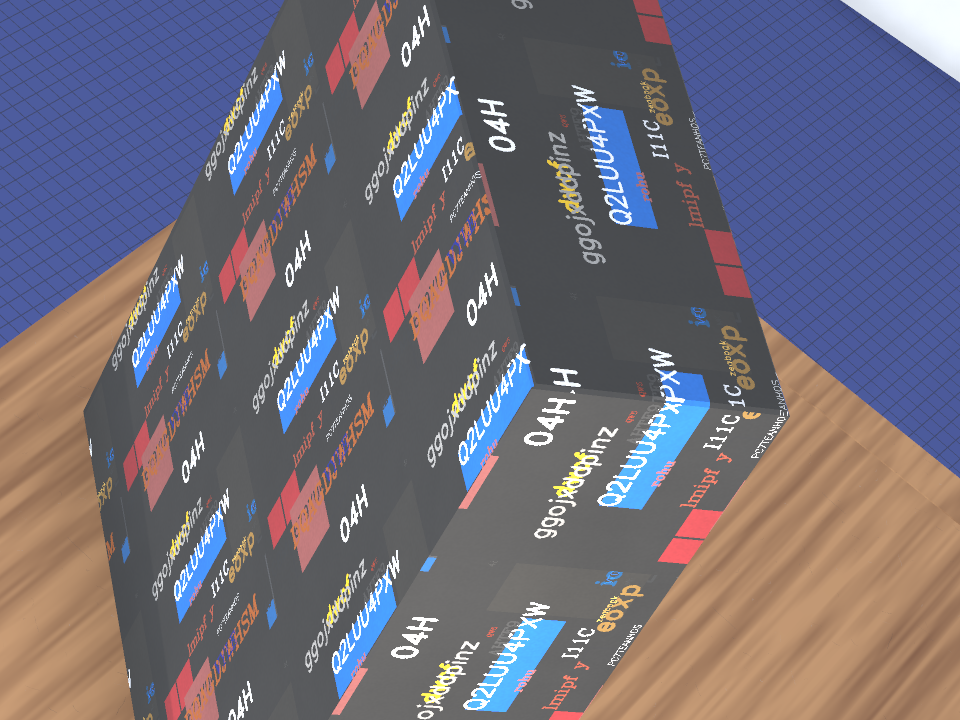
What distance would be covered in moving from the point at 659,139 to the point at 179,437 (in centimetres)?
17.7

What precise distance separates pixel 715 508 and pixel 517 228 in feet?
0.242

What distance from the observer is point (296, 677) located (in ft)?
2.759

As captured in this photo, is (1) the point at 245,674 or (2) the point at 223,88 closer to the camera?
(1) the point at 245,674

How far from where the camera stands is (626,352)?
76.0 centimetres

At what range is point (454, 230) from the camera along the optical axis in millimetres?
786

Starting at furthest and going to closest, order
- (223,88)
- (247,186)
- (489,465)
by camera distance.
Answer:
1. (223,88)
2. (247,186)
3. (489,465)

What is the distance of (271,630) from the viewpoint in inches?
33.76

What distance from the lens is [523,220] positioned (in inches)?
30.48

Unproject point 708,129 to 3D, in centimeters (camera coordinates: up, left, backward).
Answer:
(22.8, -22.6, -369.7)

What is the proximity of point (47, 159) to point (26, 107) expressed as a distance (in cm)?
6.3

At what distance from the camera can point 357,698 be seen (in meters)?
0.817

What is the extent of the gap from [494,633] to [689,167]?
0.358 ft

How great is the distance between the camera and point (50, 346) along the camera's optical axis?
100.8 centimetres

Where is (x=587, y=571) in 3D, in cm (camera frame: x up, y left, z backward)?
(-4.5, -2.3, -79.7)

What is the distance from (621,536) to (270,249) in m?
0.138

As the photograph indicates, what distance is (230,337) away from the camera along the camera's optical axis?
0.901 metres

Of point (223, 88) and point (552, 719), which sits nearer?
point (552, 719)

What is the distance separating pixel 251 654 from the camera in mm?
867

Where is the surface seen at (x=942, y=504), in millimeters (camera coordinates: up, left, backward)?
(-43, -137, -1105)

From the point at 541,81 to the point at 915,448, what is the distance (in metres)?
0.343

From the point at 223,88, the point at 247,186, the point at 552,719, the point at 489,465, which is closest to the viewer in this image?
the point at 489,465

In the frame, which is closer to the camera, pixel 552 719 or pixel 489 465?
pixel 489 465
